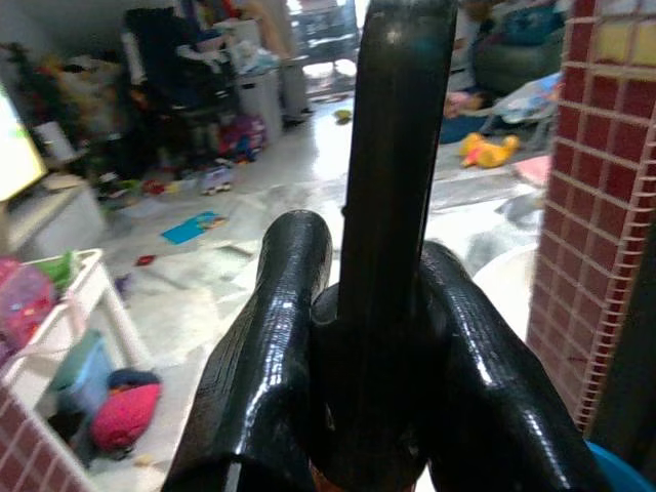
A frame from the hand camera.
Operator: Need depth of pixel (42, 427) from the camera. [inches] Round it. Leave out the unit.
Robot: 29
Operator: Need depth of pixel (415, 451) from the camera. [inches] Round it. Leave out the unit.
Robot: 3
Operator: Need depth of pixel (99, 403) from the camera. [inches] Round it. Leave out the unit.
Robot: 41
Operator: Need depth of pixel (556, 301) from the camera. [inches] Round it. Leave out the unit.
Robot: 25
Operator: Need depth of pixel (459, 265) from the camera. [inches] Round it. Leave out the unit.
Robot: 3
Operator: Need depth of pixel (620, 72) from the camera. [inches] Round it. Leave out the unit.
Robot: 17
